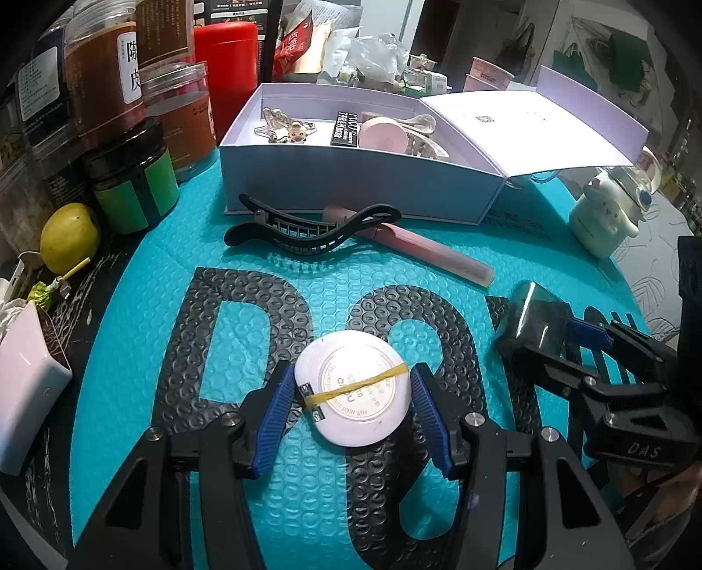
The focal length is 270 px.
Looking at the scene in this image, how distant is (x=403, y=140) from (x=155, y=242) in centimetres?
24.0

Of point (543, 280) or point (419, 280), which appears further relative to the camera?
point (543, 280)

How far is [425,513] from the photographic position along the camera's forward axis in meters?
0.09

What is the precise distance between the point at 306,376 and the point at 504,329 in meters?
0.12

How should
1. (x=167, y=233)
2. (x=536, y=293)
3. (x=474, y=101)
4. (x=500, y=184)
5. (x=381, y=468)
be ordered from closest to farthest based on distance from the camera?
(x=381, y=468)
(x=536, y=293)
(x=167, y=233)
(x=500, y=184)
(x=474, y=101)

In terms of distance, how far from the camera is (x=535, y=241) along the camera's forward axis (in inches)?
9.48

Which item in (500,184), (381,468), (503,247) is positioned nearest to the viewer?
(381,468)

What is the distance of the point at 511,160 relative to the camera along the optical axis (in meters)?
0.19

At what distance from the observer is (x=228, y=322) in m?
0.14

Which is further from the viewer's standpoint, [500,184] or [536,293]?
[500,184]

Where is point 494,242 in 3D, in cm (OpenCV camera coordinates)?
(13.4, -5.0, 21.9)

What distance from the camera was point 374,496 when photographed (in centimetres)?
9.7

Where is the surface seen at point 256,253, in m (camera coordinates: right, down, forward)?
(-0.060, -0.028, 0.166)

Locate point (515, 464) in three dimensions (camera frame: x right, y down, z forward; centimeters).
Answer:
(5.2, 5.3, 6.0)

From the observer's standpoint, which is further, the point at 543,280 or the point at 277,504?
the point at 543,280

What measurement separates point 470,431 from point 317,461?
69 millimetres

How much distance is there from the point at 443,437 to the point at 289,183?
0.17m

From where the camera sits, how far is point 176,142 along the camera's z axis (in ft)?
0.56

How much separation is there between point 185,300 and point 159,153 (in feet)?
0.38

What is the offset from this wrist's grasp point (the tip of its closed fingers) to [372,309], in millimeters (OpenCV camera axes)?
(14, -27, 26)

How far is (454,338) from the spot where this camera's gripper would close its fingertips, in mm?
69

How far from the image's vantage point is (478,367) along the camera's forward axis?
14.5 cm

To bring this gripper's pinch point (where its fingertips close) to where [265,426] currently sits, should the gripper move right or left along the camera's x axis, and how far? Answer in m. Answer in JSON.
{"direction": "left", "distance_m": 0.026}

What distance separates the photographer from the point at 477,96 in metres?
0.27

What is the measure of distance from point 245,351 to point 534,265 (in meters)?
0.25

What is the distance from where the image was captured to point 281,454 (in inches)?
4.00

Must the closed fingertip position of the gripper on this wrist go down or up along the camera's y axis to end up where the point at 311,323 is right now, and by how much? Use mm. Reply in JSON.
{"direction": "up", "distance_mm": 20}
